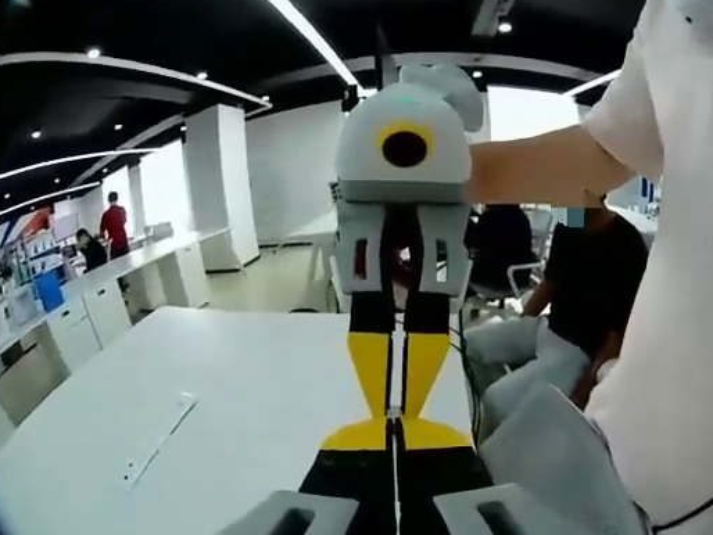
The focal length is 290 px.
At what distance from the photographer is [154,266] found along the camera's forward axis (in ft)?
9.298

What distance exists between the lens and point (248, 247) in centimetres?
455.7

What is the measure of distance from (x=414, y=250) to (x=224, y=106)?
4771 millimetres

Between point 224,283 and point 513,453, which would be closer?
point 513,453

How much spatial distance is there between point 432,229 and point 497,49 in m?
4.043

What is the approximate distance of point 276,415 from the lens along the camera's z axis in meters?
0.507

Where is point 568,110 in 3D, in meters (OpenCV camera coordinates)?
(3.487, -2.776, 3.473)

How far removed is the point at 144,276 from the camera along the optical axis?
2809 mm

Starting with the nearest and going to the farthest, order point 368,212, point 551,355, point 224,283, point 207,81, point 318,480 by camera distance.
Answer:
point 318,480 < point 368,212 < point 551,355 < point 207,81 < point 224,283

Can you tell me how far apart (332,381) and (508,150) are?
21.46 inches

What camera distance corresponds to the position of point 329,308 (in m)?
2.678

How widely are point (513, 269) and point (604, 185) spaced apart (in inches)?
62.02

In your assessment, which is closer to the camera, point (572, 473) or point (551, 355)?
point (572, 473)

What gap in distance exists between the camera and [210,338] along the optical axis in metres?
0.814

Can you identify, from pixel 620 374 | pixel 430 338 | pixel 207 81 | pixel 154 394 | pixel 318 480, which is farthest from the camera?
pixel 207 81

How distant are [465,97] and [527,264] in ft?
5.988

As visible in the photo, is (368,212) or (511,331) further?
(511,331)

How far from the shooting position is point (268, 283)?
3.562 meters

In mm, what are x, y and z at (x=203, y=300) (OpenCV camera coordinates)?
(-1802, 357, 3077)

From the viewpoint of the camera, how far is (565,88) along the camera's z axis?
3220mm

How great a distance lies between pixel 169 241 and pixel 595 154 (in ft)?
13.263

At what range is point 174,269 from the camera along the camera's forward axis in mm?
2737

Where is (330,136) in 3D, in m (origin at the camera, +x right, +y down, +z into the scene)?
(-0.460, -2.150, 4.475)
